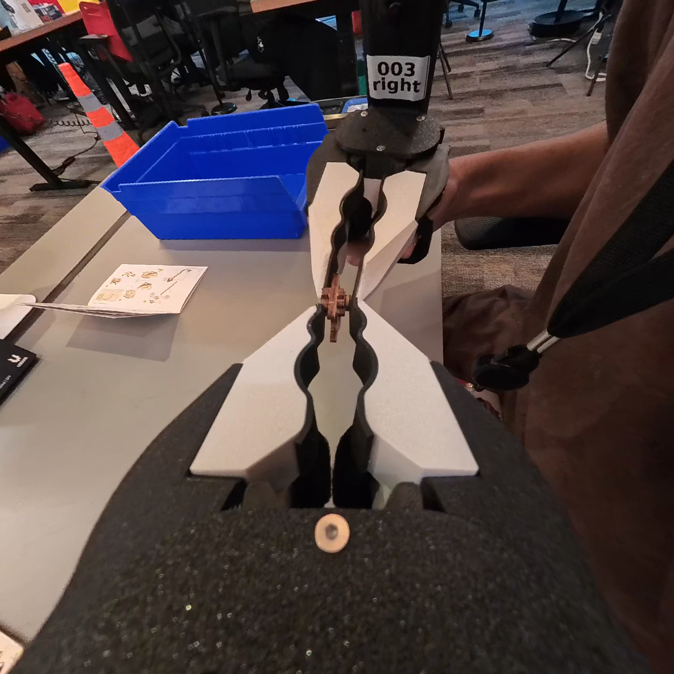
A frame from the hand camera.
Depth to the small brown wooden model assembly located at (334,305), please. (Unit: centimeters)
14.5

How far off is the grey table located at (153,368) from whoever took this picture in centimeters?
33.9

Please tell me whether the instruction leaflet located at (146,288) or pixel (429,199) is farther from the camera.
instruction leaflet located at (146,288)

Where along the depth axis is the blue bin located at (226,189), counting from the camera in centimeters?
37.0

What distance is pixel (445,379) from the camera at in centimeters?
8.9

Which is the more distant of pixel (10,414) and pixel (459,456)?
pixel (10,414)

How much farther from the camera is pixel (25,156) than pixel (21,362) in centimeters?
167.2

